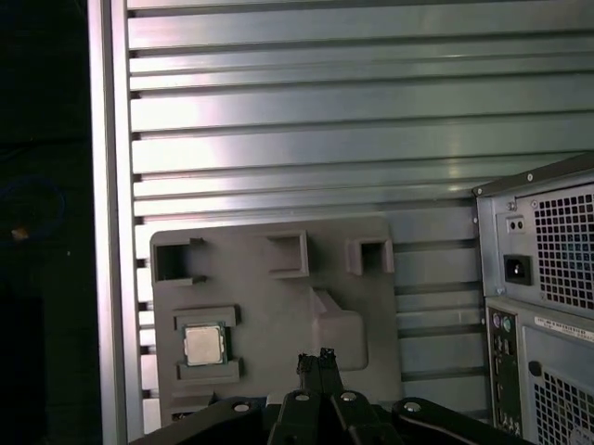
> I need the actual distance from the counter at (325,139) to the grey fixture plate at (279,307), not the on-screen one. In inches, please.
6.4
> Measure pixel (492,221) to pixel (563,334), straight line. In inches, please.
4.9
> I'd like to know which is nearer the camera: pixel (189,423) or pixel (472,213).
pixel (189,423)
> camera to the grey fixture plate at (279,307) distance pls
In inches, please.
13.2
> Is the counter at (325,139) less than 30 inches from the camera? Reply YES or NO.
YES
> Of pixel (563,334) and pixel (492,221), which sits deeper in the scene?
pixel (492,221)
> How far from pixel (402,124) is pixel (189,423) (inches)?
12.7
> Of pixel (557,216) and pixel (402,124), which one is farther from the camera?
pixel (402,124)
